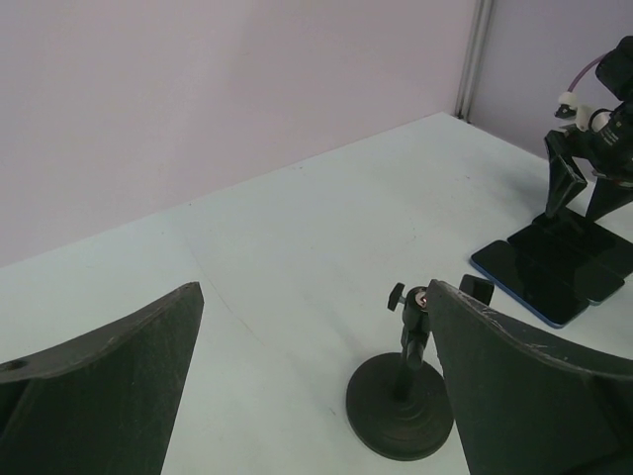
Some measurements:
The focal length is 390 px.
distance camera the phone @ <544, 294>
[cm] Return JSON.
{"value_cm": 51.4}

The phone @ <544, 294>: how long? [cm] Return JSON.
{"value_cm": 14.8}

